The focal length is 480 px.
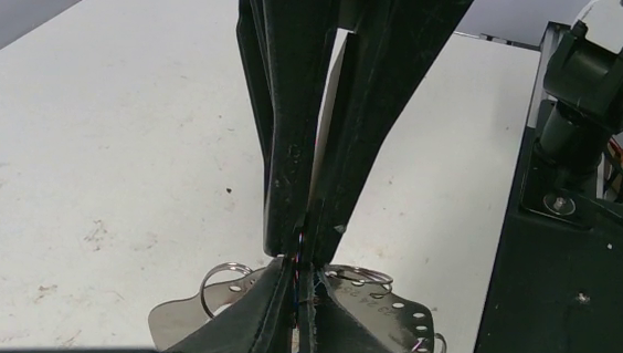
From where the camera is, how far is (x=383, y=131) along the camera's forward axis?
11.4 centimetres

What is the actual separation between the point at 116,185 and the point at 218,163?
106 millimetres

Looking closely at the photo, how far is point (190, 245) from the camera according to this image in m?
0.440

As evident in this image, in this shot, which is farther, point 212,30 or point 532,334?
point 212,30

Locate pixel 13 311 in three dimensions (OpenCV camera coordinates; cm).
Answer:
(-24.9, 11.2, 39.0)

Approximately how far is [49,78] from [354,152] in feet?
2.107

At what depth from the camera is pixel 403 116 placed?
0.578 m

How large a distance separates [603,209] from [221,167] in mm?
391

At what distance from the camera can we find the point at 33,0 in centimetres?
77.0

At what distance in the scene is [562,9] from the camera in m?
0.706

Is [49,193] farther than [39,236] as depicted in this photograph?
Yes

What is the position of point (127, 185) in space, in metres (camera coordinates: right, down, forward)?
(-0.190, 0.010, 0.495)

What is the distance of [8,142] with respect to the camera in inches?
21.42

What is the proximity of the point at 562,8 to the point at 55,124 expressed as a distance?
703mm

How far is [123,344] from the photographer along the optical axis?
14.54 inches

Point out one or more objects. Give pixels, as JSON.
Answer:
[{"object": "keyring", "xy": [362, 274]}]

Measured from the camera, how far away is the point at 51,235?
1.470ft

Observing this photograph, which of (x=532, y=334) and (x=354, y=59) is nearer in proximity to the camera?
(x=354, y=59)
